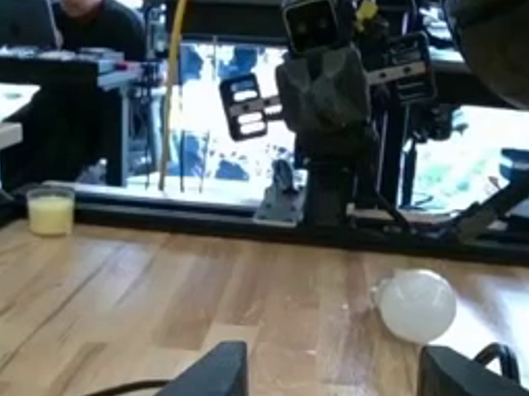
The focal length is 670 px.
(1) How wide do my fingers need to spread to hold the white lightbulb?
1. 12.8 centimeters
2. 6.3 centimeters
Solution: 2
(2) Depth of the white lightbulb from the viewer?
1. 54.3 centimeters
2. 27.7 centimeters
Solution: 1
